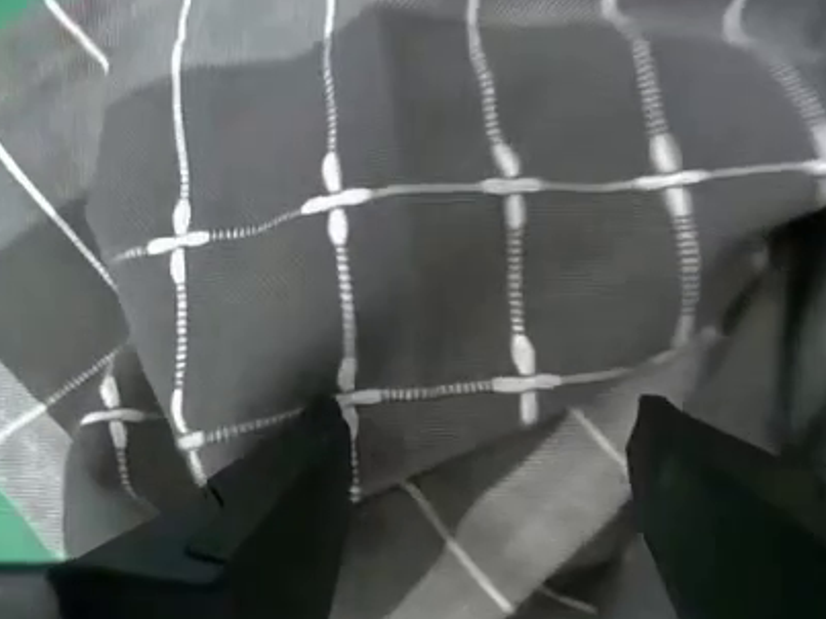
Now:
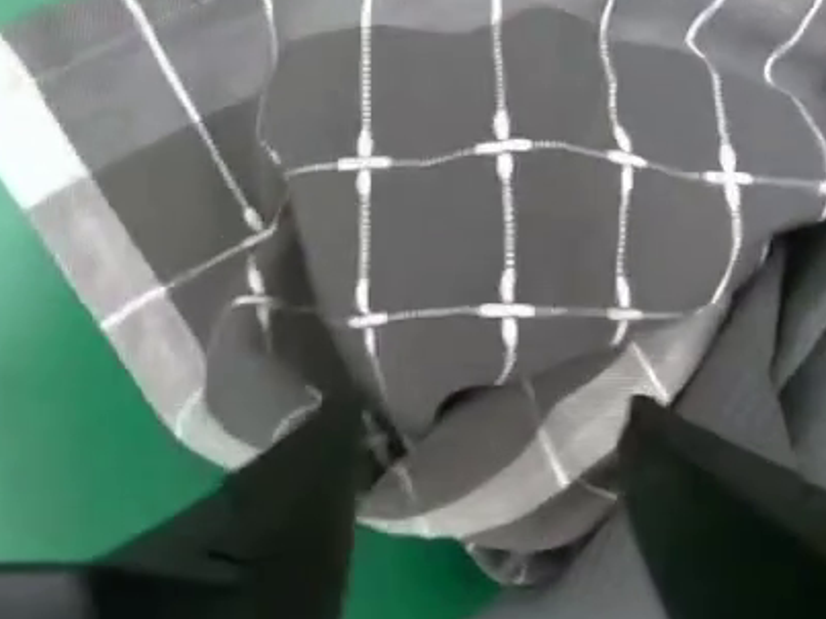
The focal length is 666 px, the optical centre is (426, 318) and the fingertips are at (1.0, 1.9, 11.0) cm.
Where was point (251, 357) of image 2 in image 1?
[99, 487]
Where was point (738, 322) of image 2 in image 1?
[735, 352]
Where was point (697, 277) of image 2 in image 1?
[639, 317]
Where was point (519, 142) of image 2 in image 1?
[353, 193]
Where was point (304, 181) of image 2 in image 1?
[122, 271]
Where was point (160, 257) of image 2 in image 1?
[35, 372]
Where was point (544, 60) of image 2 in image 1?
[384, 76]
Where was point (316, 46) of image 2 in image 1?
[130, 106]
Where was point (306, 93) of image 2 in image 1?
[120, 165]
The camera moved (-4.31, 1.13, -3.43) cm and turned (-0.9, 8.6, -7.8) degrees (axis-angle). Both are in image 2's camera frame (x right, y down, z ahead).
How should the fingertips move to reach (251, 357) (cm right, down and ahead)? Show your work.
Same point in image 1: (99, 487)
Lens distortion: small
With the camera's turn undone = (99, 487) rotated by (0.9, -8.6, 7.8) degrees = (-56, 434)
Disparity in x = -56 − 251 = -307 px
Pixels from centre = -56 − 426 = -482 px
Depth = (focal length × move right − pixels from centre × move ahead) / disparity = (666 × (-4.31) − (-482) × (-3.43)) / (-307) = (-2870.46 − 1653.26) / (-307) = -4523.72 / (-307) = 14.7 cm
Right of the camera = (x − centre x) × depth / focal length = (251 − 426) × 14.7 / 666 = -3.9 cm
Down from the camera = (y − centre y) × depth / focal length = (357 − 318) × 14.7 / 666 = 0.9 cm
From the fingertips = (right, down, depth) − fingertips = (-3.9, 0.9, 14.7) − (1.0, 1.9, 11.0) = (-4.9, -1.0, 3.7) cm
Is that point where the fingertips would close? no
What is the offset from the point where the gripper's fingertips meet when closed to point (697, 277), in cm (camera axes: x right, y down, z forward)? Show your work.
Same point in image 1: (639, 317)
Lens distortion: small
With the camera's turn undone = (639, 317) rotated by (0.9, -8.6, 7.8) degrees = (532, 328)
Disparity in x = 532 − 697 = -165 px
Pixels from centre = 532 − 426 = 106 px
Depth = (focal length × move right − pixels from centre × move ahead) / disparity = (666 × (-4.31) − 106 × (-3.43)) / (-165) = (-2870.46 − (-363.58)) / (-165) = -2506.88 / (-165) = 15.2 cm
Right of the camera = (x − centre x) × depth / focal length = (697 − 426) × 15.2 / 666 = 6.2 cm
Down from the camera = (y − centre y) × depth / focal length = (277 − 318) × 15.2 / 666 = -0.9 cm
From the fingertips = (right, down, depth) − fingertips = (6.2, -0.9, 15.2) − (1.0, 1.9, 11.0) = (5.2, -2.8, 4.2) cm
Is that point where the fingertips would close? no
